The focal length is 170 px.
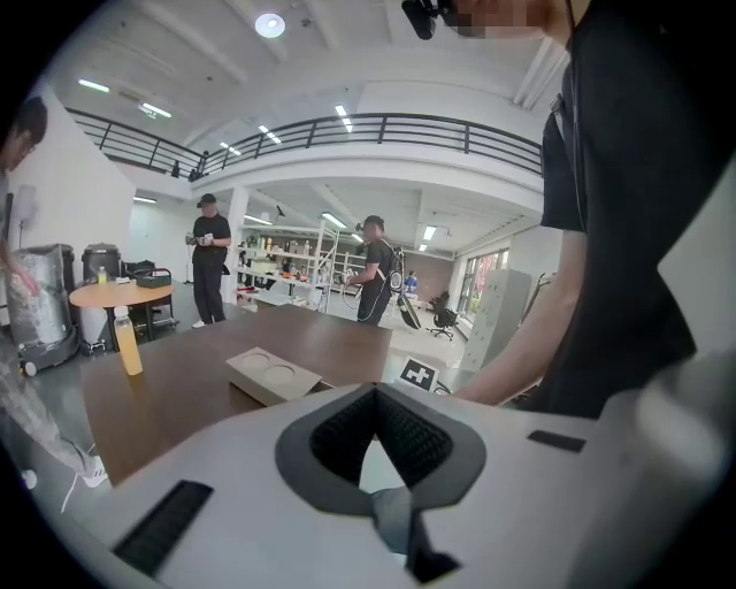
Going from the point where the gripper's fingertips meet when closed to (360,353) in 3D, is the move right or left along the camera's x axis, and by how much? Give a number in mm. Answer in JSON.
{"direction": "left", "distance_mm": 53}

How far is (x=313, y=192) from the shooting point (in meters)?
3.49

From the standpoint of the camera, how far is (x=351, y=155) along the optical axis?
6.596ft

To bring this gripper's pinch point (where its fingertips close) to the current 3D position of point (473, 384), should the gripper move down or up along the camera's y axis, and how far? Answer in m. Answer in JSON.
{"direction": "down", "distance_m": 0.089}

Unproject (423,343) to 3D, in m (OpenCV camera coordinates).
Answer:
(1.101, 0.986, 3.447)

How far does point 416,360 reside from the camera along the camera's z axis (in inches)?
11.75

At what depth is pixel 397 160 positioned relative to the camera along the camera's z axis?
1.96 meters

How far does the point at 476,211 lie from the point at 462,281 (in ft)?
8.10

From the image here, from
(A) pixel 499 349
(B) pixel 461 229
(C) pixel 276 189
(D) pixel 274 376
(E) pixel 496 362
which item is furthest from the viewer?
(B) pixel 461 229

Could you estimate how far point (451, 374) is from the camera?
86.20 inches

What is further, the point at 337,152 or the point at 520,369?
the point at 337,152

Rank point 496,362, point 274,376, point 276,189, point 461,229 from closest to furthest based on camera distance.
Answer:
point 496,362 → point 274,376 → point 276,189 → point 461,229

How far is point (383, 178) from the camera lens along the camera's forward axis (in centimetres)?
206.6

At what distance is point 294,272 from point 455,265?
4345mm

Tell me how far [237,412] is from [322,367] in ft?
1.02

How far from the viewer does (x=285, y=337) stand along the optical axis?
28.75 inches

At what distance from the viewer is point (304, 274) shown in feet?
9.53

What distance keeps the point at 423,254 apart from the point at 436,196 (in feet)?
7.56

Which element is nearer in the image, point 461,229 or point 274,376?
point 274,376

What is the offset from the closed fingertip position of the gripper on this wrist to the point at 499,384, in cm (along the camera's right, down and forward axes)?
(18.5, 8.0, 9.8)

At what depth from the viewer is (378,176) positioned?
80.33 inches

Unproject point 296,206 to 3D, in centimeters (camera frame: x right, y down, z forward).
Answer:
(-213.4, -256.9, 443.8)

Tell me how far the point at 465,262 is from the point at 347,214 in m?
3.65

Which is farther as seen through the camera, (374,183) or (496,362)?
(374,183)

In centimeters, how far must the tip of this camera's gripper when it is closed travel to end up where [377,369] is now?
58.0

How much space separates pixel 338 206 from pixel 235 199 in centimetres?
223.9

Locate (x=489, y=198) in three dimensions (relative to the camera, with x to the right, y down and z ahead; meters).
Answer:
(1.573, -1.295, 1.863)
